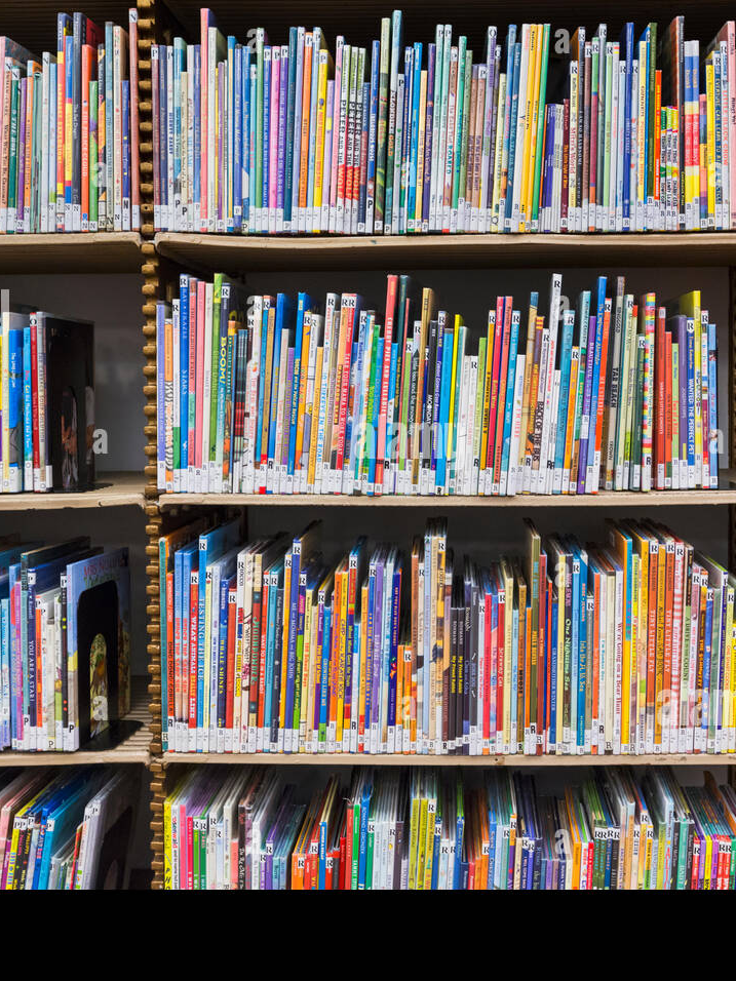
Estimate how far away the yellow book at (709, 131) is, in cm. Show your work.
Edges: (708, 55), (709, 227)
Real span ≈ 29.5 cm
Apparent span = √((709 - 708)² + (227 - 55)²) = 172 px
Focal length ≈ 840 px
Depth = focal length · real span / apparent span = 840 · 29.5 / 172 = 144.1 cm
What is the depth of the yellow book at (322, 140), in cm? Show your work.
Edges: (324, 49), (318, 231)
Real span ≈ 31.4 cm
Apparent span = √((324 - 318)² + (231 - 49)²) = 182 px
Depth = focal length · real span / apparent span = 840 · 31.4 / 182 = 144.9 cm
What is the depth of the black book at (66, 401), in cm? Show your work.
Edges: (61, 317), (64, 491)
Real span ≈ 32.4 cm
Apparent span = √((64 - 61)² + (491 - 317)²) = 174 px
Depth = focal length · real span / apparent span = 840 · 32.4 / 174 = 156.4 cm
